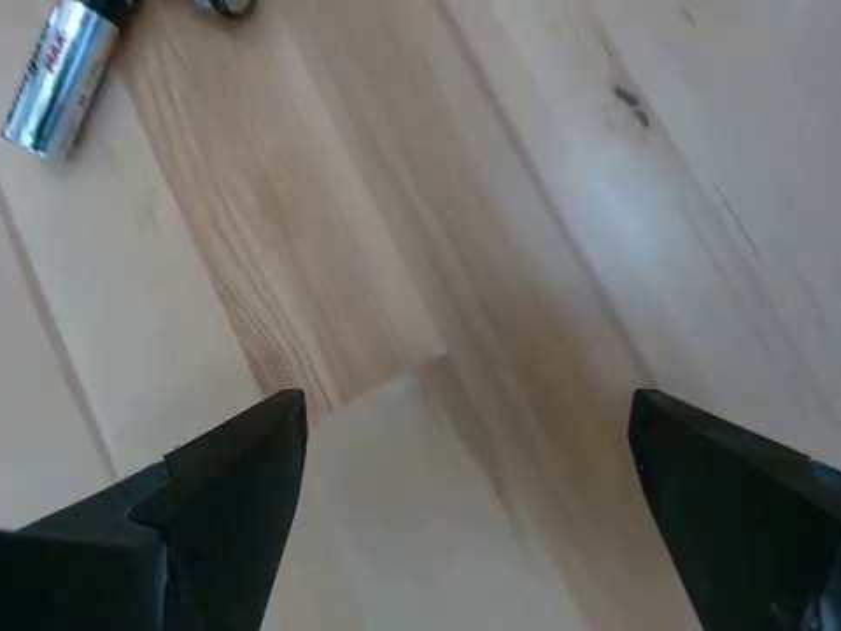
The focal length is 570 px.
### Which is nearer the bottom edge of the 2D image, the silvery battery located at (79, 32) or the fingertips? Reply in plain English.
The fingertips are nearer the bottom of the 2D image than the silvery battery located at (79, 32).

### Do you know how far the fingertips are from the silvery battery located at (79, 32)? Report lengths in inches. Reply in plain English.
Looks like 5 inches.

